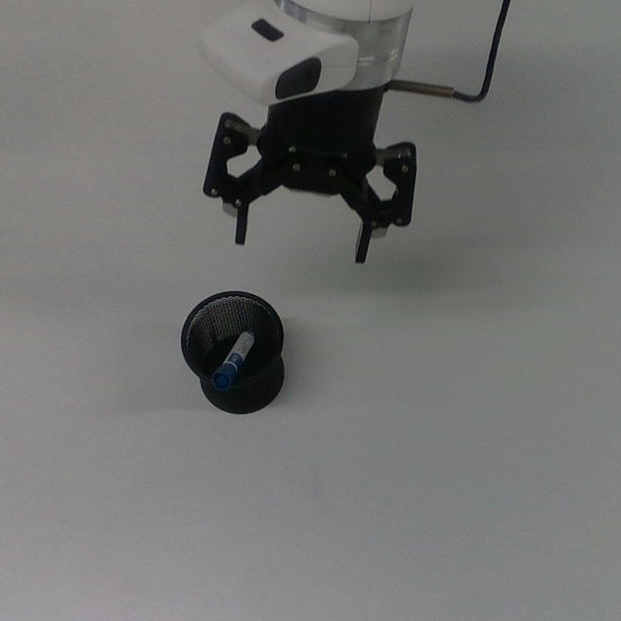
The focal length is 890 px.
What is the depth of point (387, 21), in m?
0.519
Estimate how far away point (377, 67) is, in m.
0.540
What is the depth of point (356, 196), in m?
0.625
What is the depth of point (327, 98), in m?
0.552
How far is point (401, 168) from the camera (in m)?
0.614
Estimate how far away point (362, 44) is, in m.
0.522
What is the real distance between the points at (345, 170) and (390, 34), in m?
0.117
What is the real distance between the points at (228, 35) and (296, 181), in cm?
14.0
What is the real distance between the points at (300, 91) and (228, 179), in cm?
11.7
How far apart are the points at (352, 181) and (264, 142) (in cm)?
6.7
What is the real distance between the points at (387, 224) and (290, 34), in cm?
18.7
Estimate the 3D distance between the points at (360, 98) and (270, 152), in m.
0.086
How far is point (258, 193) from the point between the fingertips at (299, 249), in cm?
7.2
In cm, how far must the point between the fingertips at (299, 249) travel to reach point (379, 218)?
7.2
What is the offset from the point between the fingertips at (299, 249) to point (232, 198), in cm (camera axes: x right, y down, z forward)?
-4.5, -3.6, -4.5
